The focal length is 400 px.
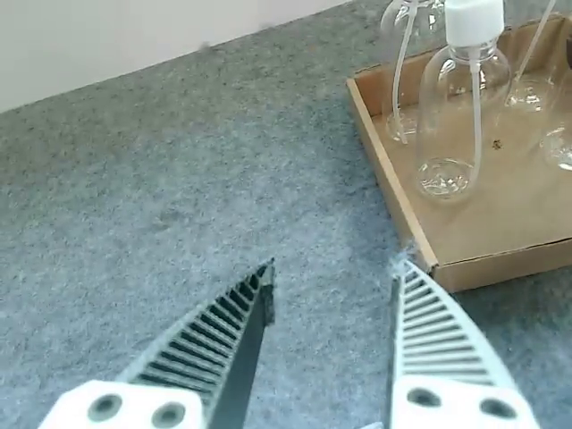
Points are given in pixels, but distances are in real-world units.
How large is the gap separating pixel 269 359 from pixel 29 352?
0.159 m

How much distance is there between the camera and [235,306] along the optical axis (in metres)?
0.112

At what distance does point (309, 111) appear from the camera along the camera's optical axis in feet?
1.069

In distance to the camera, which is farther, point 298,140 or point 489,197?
point 298,140

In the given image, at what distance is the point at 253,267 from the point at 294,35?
242 mm

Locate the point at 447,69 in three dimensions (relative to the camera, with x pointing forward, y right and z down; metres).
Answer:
(0.187, 0.075, -0.067)

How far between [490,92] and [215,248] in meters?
0.184

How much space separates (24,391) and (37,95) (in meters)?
0.301

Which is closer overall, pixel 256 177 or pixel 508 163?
pixel 508 163

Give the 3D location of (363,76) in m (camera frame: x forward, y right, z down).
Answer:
(0.277, 0.053, -0.094)

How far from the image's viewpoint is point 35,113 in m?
0.406

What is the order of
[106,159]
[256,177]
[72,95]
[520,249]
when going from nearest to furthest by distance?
1. [520,249]
2. [256,177]
3. [106,159]
4. [72,95]

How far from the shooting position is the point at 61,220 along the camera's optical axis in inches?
12.50

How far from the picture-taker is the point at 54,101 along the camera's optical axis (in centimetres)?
41.1

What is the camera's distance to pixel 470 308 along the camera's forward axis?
217 mm

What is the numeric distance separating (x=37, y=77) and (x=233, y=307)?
0.404 meters

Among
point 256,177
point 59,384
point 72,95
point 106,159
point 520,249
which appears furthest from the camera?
point 72,95

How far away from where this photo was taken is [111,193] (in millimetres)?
322

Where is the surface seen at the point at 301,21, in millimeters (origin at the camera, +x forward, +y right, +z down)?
(395, 16, -187)

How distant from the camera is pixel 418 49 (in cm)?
23.0

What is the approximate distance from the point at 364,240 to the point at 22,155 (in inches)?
12.72

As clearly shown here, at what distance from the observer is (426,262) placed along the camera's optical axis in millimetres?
192

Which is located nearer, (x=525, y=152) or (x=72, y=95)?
(x=525, y=152)
